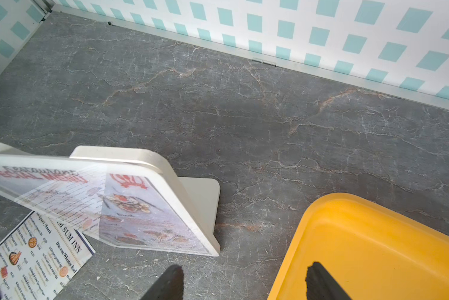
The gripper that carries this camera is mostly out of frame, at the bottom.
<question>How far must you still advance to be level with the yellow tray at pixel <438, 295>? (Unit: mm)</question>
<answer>About 98mm, forward only.</answer>
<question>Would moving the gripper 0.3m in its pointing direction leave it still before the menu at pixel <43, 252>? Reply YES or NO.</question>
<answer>NO</answer>
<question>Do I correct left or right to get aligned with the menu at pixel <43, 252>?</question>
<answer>It's left for the menu at pixel <43, 252>.</answer>
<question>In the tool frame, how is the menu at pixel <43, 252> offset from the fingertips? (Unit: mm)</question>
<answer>Move the gripper 323mm left, 170mm down and 164mm forward.</answer>
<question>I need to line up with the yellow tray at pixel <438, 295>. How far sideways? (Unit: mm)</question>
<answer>Something like 245mm right.</answer>
